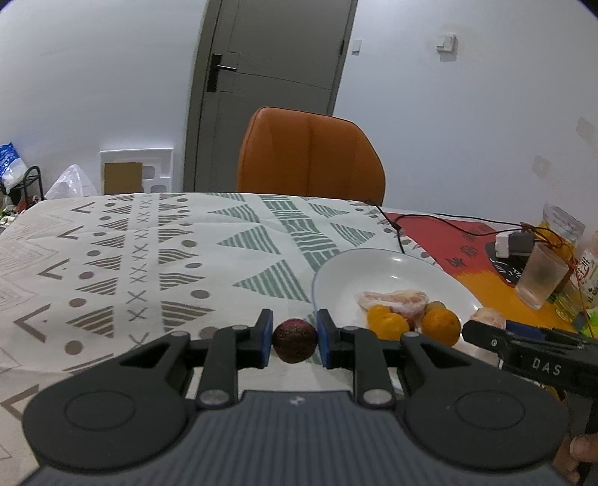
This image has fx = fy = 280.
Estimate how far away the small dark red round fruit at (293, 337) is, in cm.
13.1
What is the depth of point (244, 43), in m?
1.232
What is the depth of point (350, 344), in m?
0.100
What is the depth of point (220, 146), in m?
1.526
